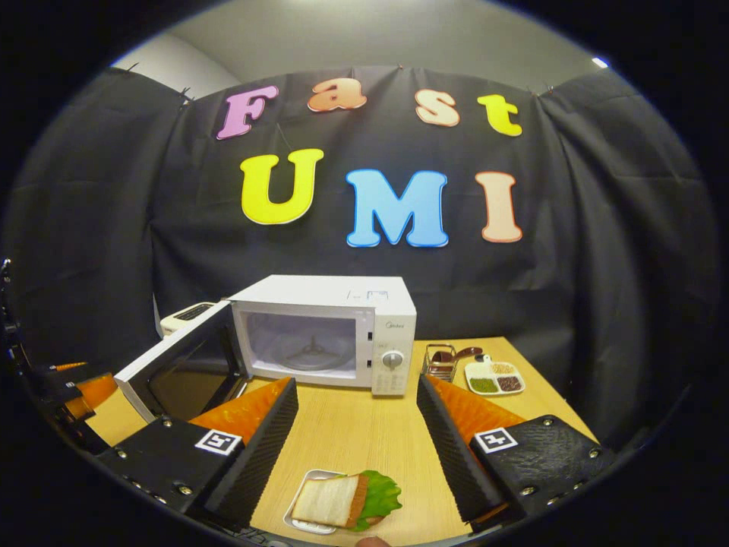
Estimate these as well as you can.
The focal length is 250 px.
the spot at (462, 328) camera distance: 83 cm.
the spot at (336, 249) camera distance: 81 cm.
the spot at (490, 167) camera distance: 77 cm.
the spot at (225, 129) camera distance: 74 cm.
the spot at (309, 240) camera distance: 80 cm.
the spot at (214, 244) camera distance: 80 cm.
